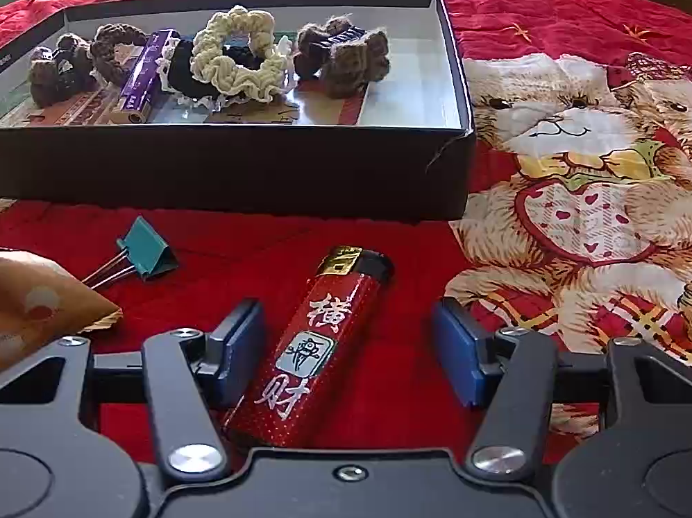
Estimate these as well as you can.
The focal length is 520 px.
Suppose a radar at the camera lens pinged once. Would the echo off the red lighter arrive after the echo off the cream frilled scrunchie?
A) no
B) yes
A
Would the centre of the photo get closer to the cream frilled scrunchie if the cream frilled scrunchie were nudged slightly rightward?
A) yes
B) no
A
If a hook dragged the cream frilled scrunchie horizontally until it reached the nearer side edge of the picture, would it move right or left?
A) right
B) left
B
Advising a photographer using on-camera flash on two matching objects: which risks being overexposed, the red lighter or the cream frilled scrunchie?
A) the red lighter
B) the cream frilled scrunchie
A
